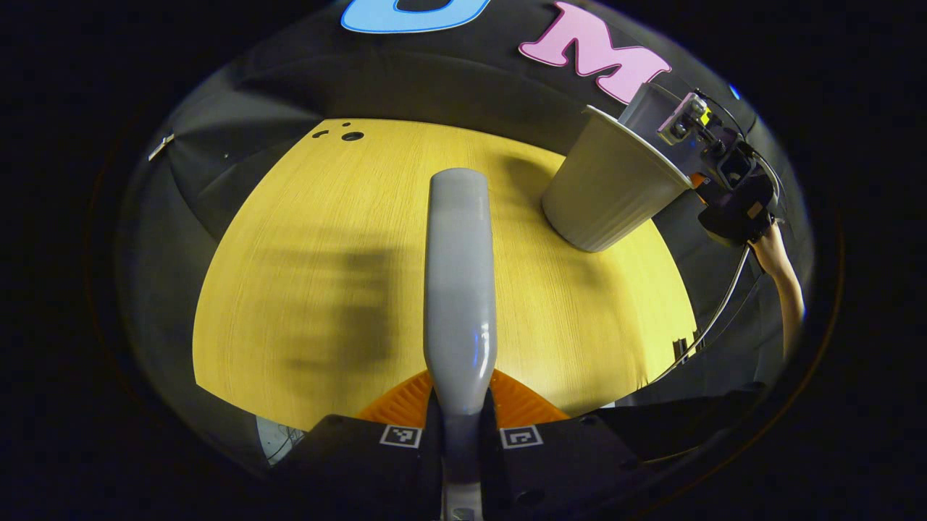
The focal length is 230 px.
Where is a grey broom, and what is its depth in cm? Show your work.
Location: (460, 282)
Edge pixels: (424, 344), (496, 344)
Size in the image = 496 - 424 = 72 px
True size ≈ 3.3 cm
Distance = focal length * true size / size in the image = 230 * 3.3 / 72 = 10.5 cm
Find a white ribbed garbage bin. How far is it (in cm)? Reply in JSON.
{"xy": [608, 195], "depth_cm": 27.5}
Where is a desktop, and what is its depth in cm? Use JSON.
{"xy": [326, 239], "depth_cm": 27.6}
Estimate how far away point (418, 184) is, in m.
0.372
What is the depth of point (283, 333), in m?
0.198
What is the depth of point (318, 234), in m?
0.277
